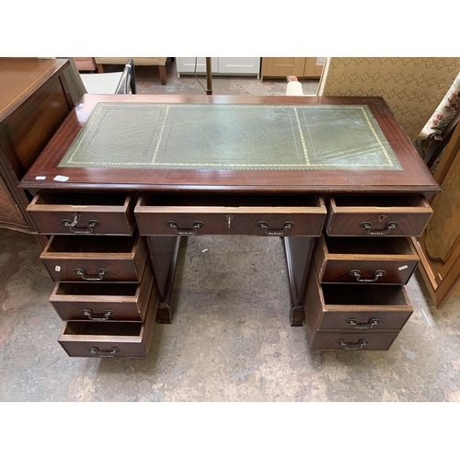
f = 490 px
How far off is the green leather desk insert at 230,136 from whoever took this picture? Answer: 162.9 cm or so.
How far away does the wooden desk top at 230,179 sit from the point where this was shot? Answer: The depth is 146.2 cm.
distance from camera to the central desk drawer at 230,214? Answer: Around 144.9 cm.
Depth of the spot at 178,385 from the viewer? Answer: Estimated at 175.4 cm.
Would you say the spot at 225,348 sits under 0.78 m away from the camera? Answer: No.
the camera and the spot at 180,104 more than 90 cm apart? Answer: Yes.
